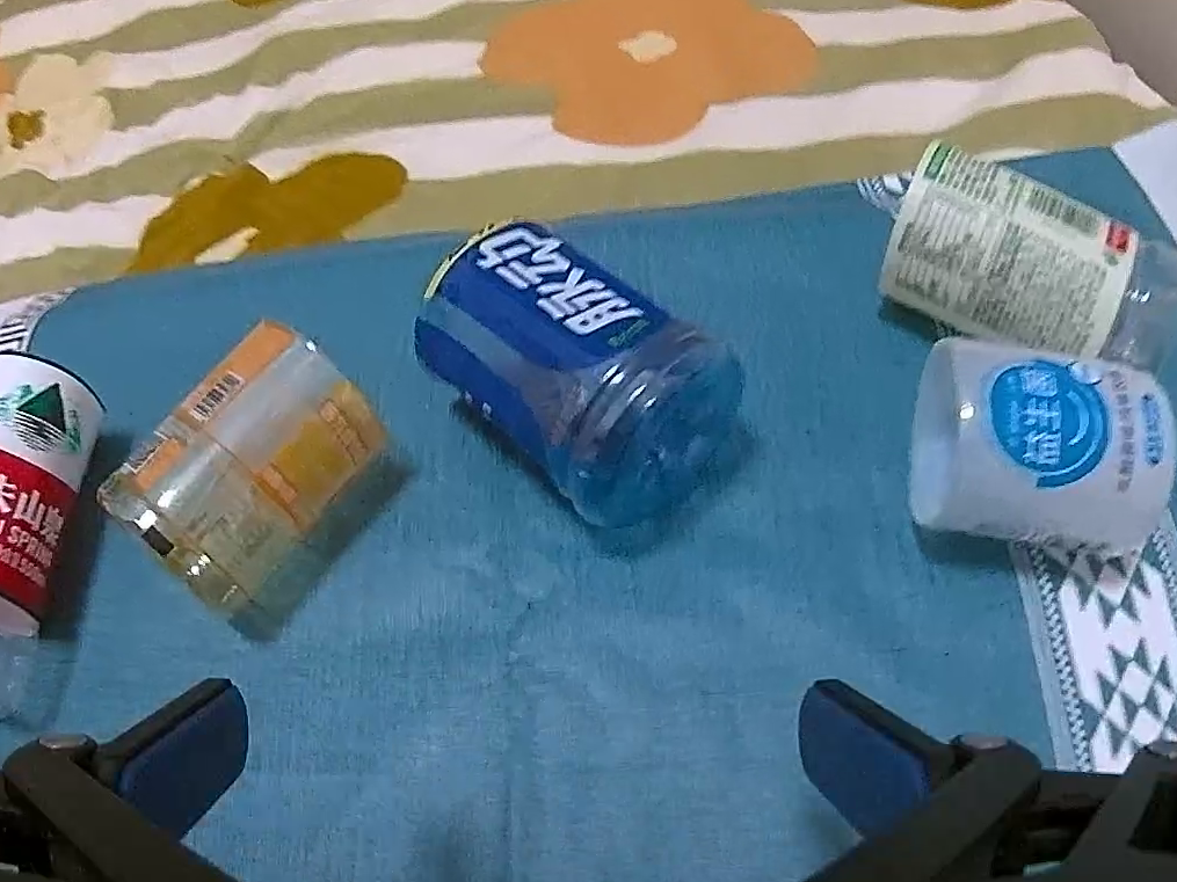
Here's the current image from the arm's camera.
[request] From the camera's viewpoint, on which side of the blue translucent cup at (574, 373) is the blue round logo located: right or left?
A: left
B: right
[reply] B
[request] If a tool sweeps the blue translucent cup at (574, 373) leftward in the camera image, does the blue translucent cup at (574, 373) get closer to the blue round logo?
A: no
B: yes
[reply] A
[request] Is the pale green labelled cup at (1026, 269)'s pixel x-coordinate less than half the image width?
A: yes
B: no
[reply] B
